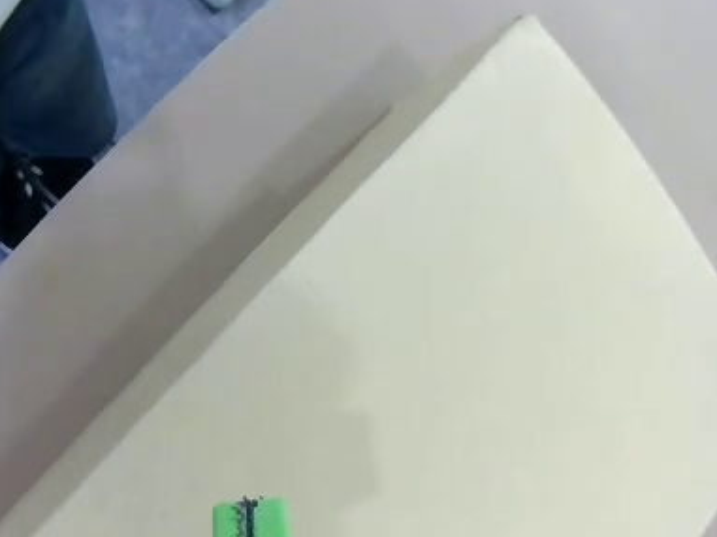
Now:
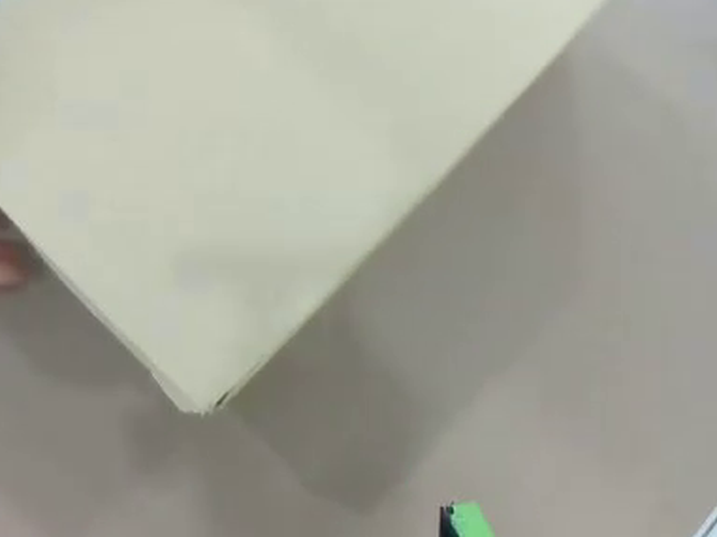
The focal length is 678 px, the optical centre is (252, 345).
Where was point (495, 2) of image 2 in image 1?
out of view
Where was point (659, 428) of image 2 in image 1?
out of view
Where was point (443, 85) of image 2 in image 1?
out of view
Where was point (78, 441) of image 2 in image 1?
out of view
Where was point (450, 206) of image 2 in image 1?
out of view
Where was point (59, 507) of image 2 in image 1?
out of view
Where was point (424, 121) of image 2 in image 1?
out of view
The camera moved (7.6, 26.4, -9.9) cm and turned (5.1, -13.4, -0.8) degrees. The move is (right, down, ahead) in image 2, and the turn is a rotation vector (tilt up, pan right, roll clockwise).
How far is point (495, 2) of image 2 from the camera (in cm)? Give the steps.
In image 1: out of view, so can't triangulate
Estimated depth ≈ 28.3 cm
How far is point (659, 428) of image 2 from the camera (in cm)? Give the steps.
In image 1: out of view, so can't triangulate
Estimated depth ≈ 39.5 cm
